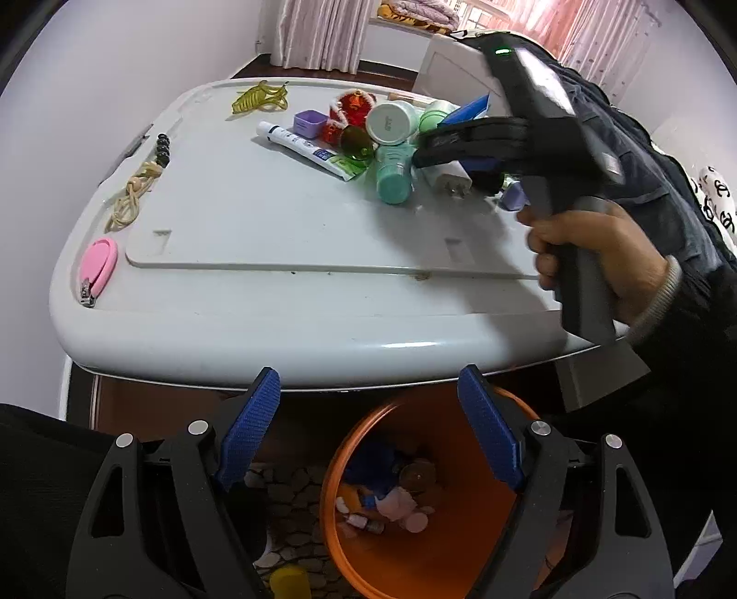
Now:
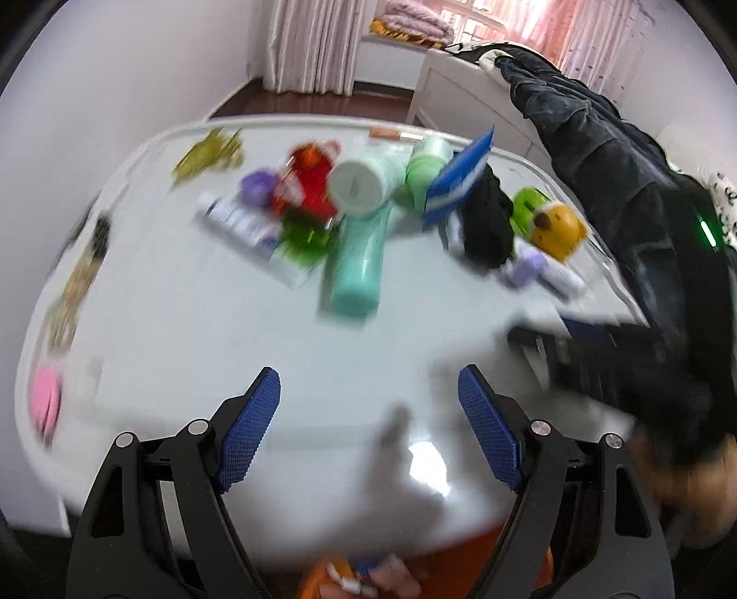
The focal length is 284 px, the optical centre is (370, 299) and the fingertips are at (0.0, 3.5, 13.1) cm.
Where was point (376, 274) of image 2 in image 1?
[408, 178]
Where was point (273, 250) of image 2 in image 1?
[327, 158]
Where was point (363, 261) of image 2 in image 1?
[397, 168]
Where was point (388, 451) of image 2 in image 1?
[421, 285]
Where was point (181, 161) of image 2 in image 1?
[237, 99]
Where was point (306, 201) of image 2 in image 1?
[353, 128]
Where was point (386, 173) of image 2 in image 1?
[411, 116]
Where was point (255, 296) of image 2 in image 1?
[314, 186]
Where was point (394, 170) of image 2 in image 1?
[414, 116]
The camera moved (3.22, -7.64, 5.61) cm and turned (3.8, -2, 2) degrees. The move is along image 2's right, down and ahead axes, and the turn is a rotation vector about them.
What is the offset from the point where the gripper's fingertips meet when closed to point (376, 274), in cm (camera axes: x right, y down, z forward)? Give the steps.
Same point in image 1: (408, 178)
Lens distortion: too large to triangulate
Depth by eye ≈ 16.8 cm
Right of the camera = (x − centre x) × depth / focal length = (376 − 370) × 16.8 / 284 = 0.4 cm
Down from the camera = (y − centre y) × depth / focal length = (274 − 299) × 16.8 / 284 = -1.5 cm
Offset = (right, down, depth) − fingertips = (0.4, -1.5, 16.8) − (0.0, 3.5, 13.1) = (0.4, -5.0, 3.7) cm
Between the fingers? no
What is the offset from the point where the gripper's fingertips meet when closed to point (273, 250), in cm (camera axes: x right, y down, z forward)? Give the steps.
Same point in image 1: (327, 158)
Lens distortion: too large to triangulate
Depth by eye ≈ 18.5 cm
Right of the camera ≈ -6.6 cm
Down from the camera ≈ -3.3 cm
Offset = (right, down, depth) − fingertips = (-6.6, -3.3, 18.5) − (0.0, 3.5, 13.1) = (-6.6, -6.8, 5.4) cm
Between the fingers? no
